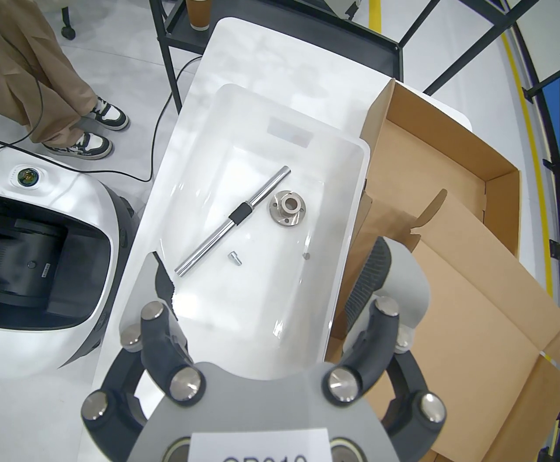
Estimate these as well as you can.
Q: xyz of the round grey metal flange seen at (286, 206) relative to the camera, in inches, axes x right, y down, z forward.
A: (0.8, -1.3, 12.6)
